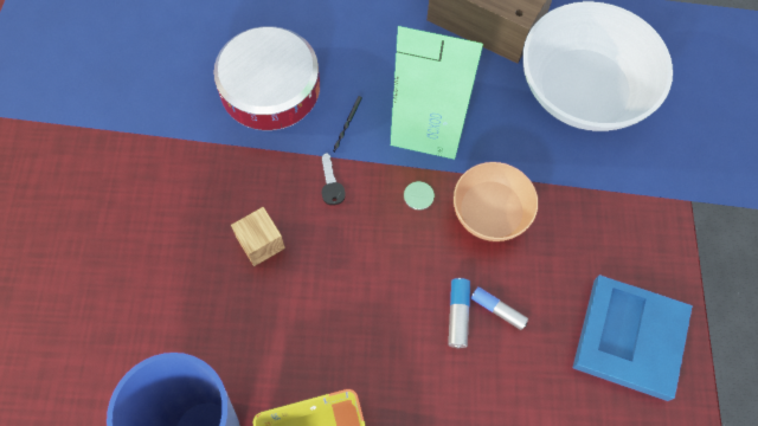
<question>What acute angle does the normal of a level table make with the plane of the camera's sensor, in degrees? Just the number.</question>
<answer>67</answer>
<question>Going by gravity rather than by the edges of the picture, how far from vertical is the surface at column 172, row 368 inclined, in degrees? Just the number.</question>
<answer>5</answer>
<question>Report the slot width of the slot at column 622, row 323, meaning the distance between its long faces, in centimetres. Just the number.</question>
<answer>2.5</answer>
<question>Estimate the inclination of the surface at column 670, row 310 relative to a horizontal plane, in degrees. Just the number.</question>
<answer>0</answer>
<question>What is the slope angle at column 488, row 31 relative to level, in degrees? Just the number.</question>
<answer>90</answer>
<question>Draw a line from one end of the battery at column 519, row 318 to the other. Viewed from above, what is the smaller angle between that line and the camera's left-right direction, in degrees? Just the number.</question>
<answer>34</answer>
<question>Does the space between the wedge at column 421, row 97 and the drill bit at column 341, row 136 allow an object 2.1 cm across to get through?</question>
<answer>Yes</answer>
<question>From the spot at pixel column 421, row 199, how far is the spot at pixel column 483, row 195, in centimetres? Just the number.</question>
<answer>5.0</answer>
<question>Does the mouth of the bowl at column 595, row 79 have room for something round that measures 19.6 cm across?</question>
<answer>No</answer>
